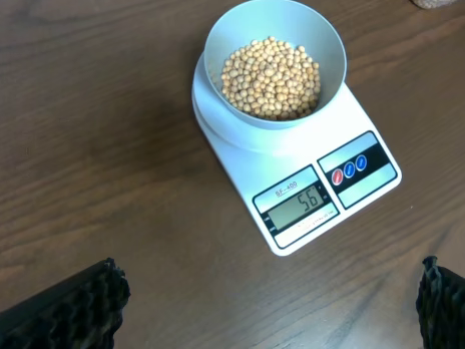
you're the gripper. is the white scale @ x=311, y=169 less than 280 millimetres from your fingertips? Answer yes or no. Yes
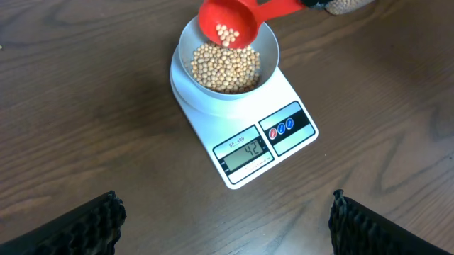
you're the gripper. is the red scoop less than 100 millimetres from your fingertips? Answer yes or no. No
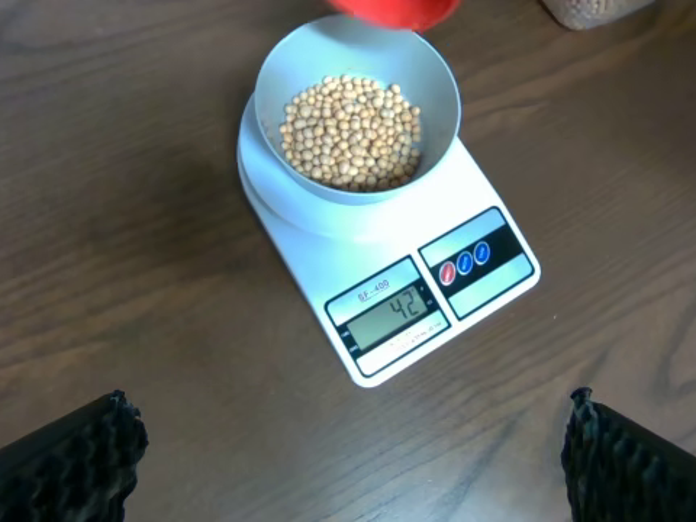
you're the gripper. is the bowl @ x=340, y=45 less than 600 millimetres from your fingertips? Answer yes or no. Yes
